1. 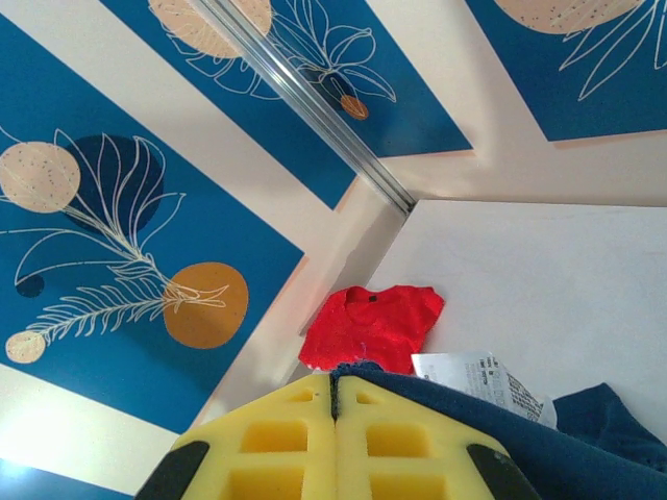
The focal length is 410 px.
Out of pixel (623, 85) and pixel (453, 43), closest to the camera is pixel (623, 85).
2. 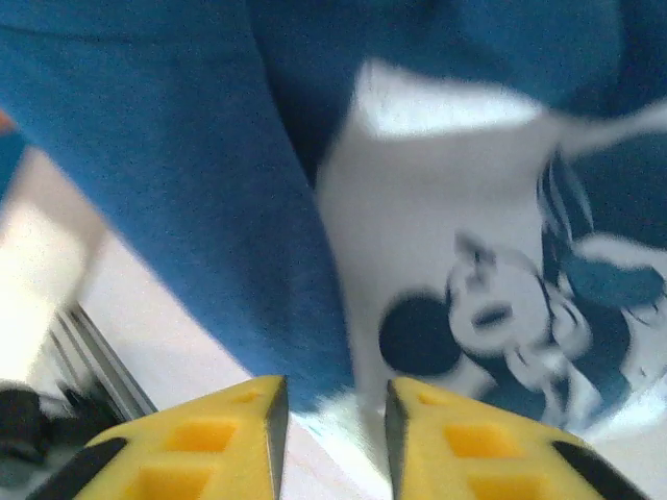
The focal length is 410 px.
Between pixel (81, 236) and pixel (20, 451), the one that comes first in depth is pixel (20, 451).
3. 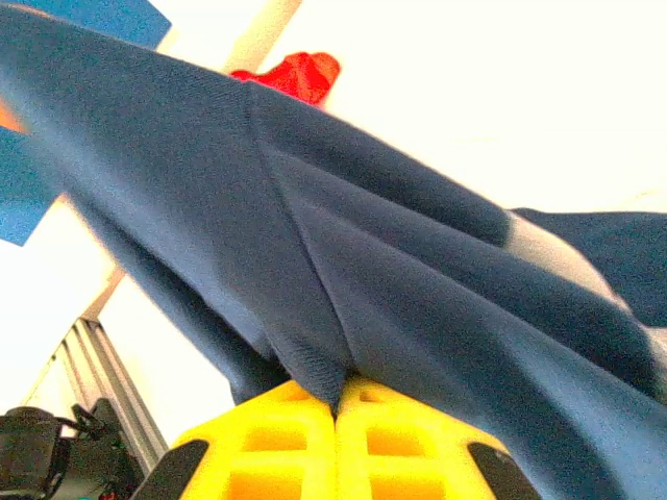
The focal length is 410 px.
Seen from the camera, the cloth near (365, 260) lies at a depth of 0.097 m.
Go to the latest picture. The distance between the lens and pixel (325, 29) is 0.611 m.
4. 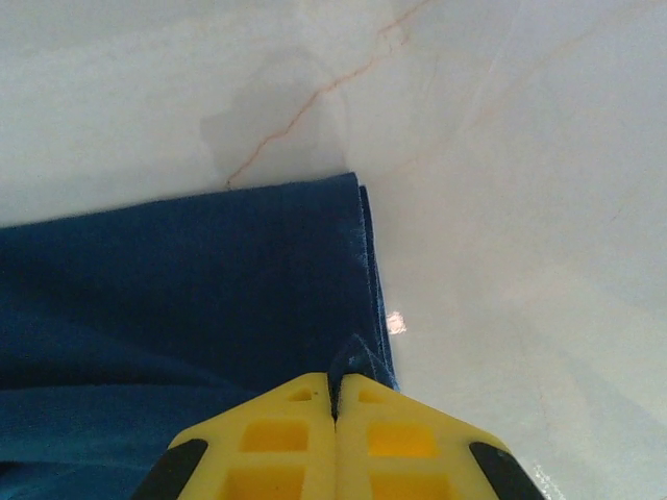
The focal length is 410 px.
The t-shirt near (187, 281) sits 0.151 m from the camera.
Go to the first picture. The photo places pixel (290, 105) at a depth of 0.779 m.
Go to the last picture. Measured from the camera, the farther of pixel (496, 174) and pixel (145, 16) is pixel (496, 174).
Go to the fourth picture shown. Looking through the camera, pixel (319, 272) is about 0.151 m away.
